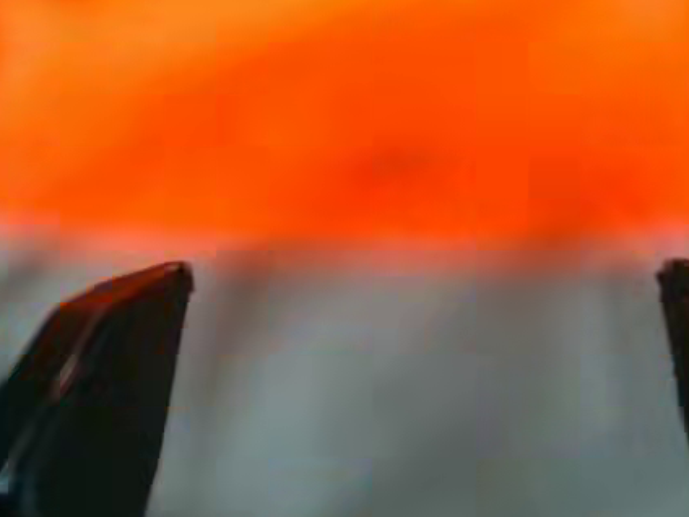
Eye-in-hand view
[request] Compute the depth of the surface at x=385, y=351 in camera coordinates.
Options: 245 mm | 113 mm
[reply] 113 mm
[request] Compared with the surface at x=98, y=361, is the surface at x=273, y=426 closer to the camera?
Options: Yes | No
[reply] No
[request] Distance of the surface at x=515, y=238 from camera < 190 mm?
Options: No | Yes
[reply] Yes
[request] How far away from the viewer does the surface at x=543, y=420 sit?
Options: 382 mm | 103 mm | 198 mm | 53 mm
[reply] 103 mm
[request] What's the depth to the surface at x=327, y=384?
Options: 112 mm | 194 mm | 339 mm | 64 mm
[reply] 112 mm
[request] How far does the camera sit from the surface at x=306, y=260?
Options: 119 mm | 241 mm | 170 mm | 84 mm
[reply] 119 mm
